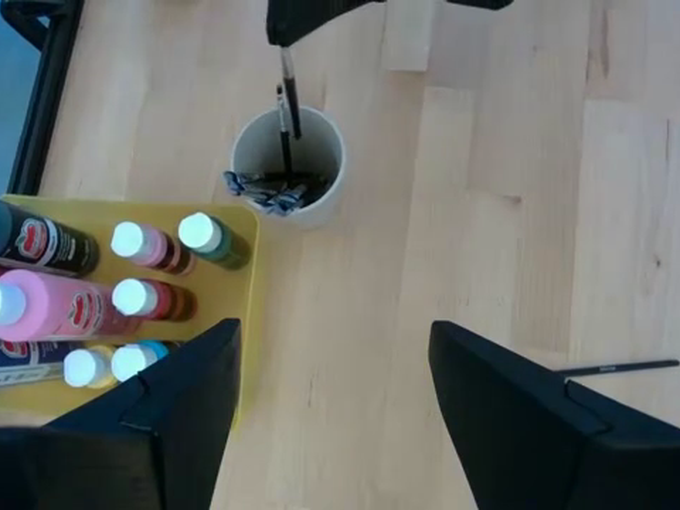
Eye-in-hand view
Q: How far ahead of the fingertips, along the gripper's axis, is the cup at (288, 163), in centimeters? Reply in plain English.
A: The approach-axis offset between the TCP and the cup at (288, 163) is 27.9 cm.
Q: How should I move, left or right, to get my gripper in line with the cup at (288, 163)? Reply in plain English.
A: In this image, the cup at (288, 163) sits on the gripper's left.
